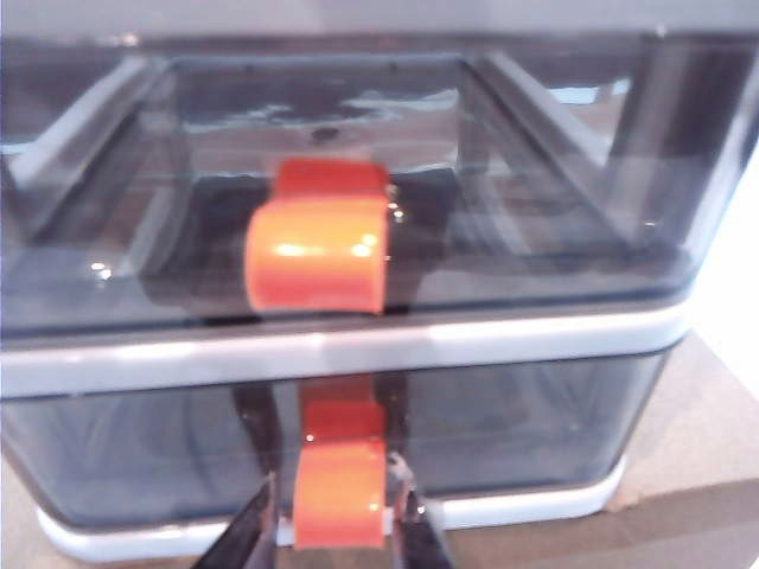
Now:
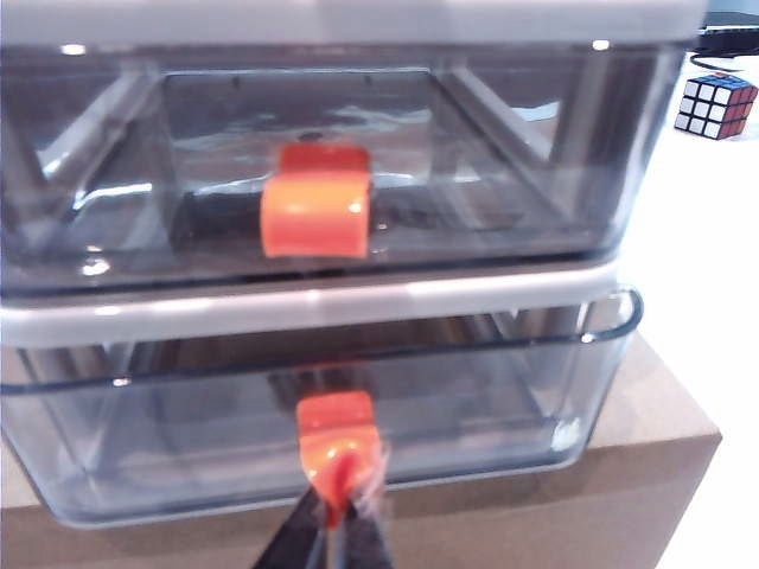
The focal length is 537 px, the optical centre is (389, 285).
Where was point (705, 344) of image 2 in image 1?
out of view
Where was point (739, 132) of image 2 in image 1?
out of view
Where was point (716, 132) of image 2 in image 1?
out of view
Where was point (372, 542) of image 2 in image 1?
on the gripper
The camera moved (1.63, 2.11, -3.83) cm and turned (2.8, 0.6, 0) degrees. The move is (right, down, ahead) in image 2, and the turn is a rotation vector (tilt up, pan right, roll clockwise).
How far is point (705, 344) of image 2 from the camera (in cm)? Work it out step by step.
Match in image 1: out of view, so can't triangulate
Depth ~ 32.5 cm
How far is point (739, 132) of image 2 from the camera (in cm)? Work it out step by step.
Match in image 1: out of view, so can't triangulate
Depth ~ 68.0 cm
